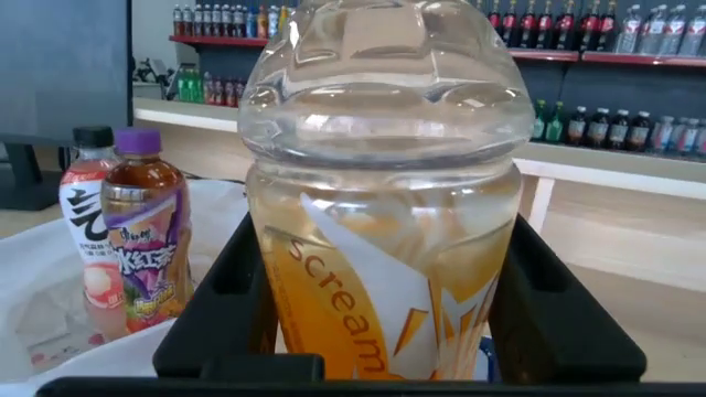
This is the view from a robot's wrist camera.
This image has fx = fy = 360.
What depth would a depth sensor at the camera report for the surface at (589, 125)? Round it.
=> 1.81 metres
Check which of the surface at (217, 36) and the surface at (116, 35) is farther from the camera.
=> The surface at (217, 36)
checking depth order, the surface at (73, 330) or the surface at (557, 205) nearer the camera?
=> The surface at (73, 330)
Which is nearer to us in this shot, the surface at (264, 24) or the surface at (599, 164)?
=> The surface at (599, 164)
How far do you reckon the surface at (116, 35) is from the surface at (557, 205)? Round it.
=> 0.83 metres
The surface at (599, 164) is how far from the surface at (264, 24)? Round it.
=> 2.18 metres
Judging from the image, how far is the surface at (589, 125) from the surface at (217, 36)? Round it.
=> 2.15 metres
